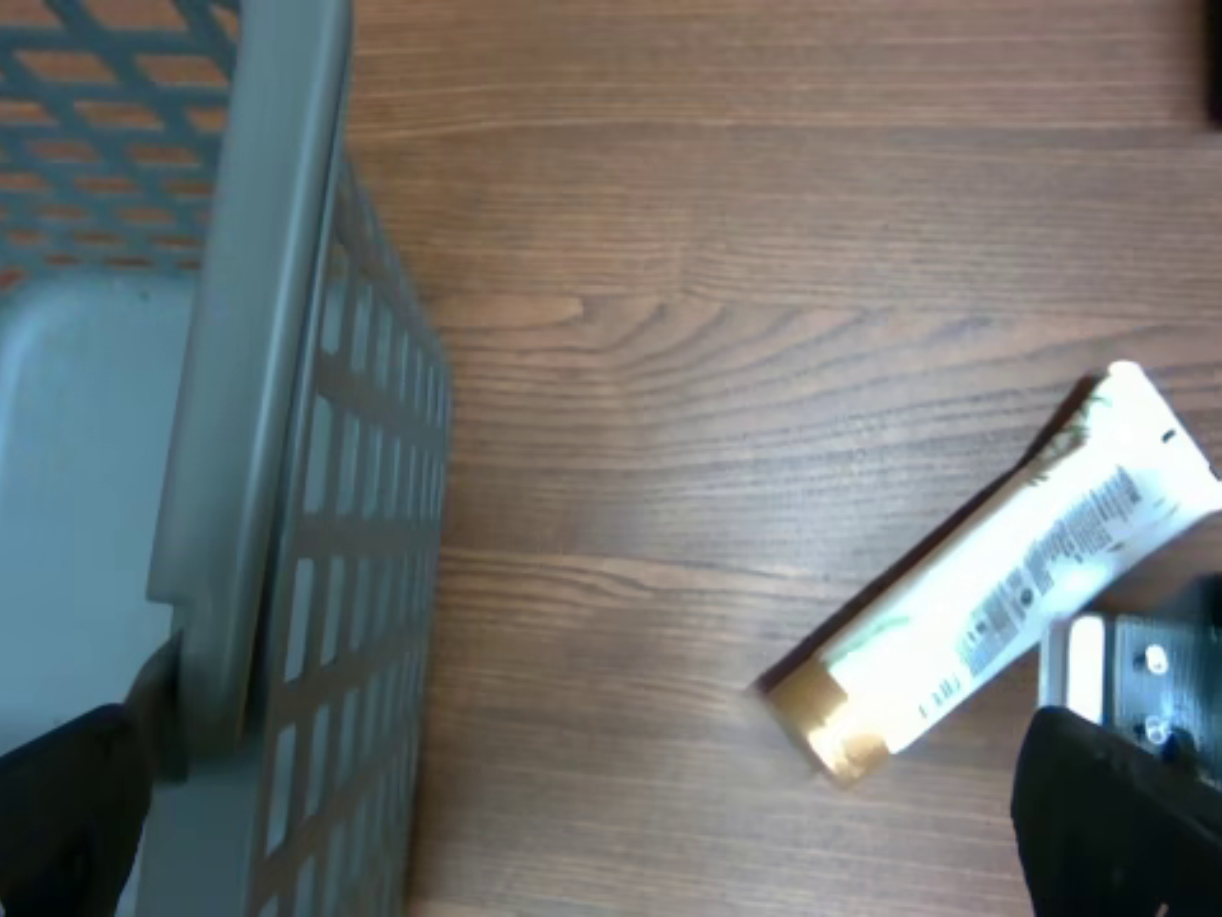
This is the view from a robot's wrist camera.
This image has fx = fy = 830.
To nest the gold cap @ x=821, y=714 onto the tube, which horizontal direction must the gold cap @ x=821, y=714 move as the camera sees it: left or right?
right
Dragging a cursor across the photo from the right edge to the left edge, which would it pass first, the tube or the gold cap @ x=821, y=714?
the tube
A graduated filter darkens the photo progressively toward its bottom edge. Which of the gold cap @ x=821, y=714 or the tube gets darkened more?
the gold cap
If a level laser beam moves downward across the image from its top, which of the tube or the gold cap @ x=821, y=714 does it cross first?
the tube
